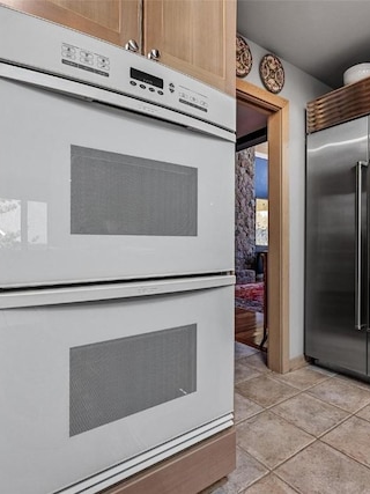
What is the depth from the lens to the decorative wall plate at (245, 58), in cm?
207.8
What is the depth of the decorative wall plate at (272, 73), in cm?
226.6
